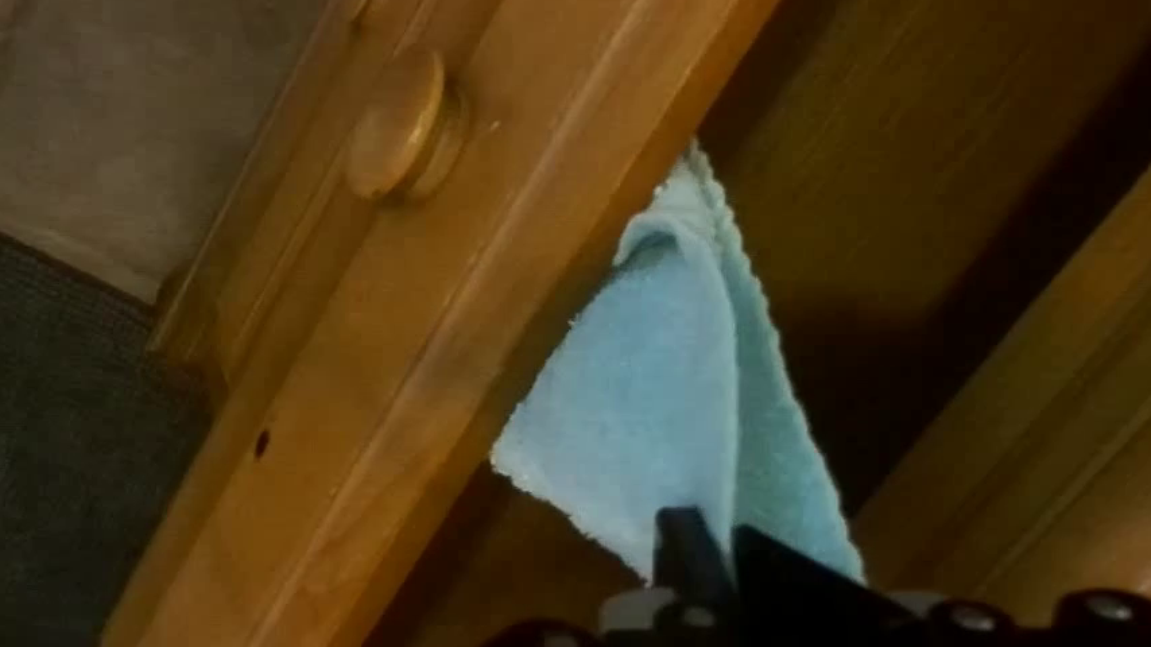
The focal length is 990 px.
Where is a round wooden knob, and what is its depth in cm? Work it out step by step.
Location: (410, 127)
Endpoints: (374, 199), (444, 70)
Span in the image = sqrt((444 - 374)^2 + (199 - 70)^2) = 147 px
Real span: about 3.8 cm
Depth = focal length * real span / span in the image = 990 * 3.8 / 147 = 25.6 cm
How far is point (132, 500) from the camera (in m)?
1.030
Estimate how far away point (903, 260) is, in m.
0.456
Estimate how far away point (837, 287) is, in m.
0.452
